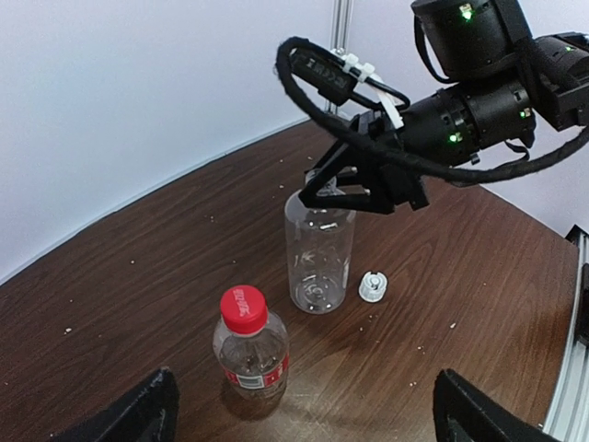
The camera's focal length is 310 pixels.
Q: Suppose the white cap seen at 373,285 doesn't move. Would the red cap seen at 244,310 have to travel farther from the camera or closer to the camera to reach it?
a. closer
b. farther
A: b. farther
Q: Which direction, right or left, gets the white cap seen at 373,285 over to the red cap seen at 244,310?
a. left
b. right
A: a. left
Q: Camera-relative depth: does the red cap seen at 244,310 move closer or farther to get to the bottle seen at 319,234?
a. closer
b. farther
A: b. farther
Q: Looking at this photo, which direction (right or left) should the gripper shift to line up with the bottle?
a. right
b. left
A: a. right
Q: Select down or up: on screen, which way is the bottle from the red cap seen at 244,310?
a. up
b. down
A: a. up
